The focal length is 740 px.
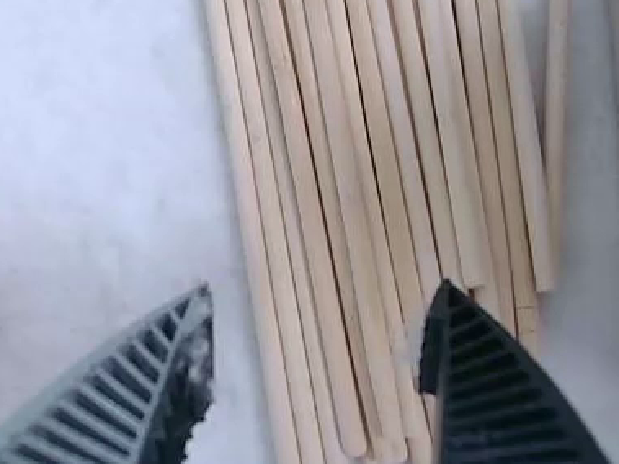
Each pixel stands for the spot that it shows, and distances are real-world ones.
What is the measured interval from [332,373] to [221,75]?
0.269 feet

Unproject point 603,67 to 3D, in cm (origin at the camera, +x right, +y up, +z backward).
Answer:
(7.7, 4.3, -19.8)

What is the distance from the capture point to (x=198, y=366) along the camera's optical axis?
11.7 centimetres

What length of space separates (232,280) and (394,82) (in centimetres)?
6.7

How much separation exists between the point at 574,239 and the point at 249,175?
0.268 feet

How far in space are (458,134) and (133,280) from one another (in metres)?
0.091

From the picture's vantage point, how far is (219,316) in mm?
183

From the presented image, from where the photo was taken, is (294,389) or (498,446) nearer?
(498,446)

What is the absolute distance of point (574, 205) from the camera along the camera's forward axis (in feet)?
0.622

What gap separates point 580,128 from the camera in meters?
0.194

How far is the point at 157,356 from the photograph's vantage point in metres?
0.113

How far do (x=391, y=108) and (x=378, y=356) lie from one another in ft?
0.208

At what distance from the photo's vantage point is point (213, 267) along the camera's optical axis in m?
0.186

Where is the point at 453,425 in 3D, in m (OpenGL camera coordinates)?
(0.018, -0.024, -0.096)

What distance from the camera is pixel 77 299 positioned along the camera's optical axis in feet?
0.602

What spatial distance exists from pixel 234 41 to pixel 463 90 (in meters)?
0.062

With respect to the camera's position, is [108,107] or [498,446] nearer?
[498,446]

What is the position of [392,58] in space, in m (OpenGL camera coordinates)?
(0.022, 0.046, -0.195)

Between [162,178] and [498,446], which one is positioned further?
[162,178]

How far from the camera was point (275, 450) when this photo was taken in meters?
0.176

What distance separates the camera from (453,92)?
0.634 feet
